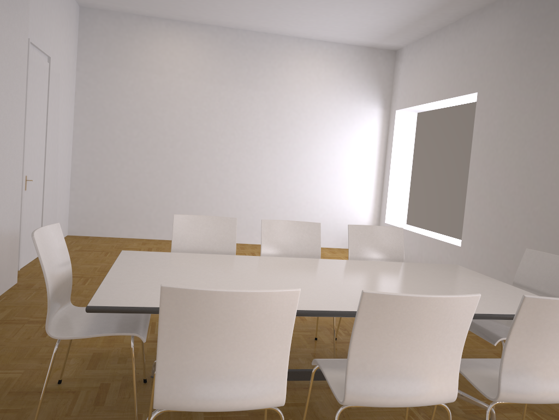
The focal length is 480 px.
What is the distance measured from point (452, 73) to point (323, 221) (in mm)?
3188

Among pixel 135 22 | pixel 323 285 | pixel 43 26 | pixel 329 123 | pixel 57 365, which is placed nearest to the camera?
pixel 323 285

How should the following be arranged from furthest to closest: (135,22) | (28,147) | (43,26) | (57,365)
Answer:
(135,22), (43,26), (28,147), (57,365)

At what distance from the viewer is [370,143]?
27.8 feet

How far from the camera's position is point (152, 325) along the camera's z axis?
387 centimetres

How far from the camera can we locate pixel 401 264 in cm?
341

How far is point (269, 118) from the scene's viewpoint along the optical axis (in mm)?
8067

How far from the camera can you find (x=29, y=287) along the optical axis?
182 inches

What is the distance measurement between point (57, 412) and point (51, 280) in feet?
2.30

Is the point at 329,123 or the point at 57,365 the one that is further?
the point at 329,123

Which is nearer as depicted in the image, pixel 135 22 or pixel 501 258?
pixel 501 258

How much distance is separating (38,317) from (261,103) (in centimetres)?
515

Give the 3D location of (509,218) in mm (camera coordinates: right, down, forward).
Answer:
(2502, 202, 5264)

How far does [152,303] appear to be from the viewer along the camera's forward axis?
204 centimetres

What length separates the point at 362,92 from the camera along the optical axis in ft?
27.4

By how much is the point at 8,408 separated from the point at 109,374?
59cm

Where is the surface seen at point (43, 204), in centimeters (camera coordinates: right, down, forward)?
(-292, 5, 599)

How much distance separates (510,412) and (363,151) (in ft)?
19.5

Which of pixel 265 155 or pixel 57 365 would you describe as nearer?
pixel 57 365

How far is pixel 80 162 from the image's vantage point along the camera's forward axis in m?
7.53

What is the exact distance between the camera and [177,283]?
240 centimetres

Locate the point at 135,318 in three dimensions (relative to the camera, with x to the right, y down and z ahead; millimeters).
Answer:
(-760, 623, 2546)

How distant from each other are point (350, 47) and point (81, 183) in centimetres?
494
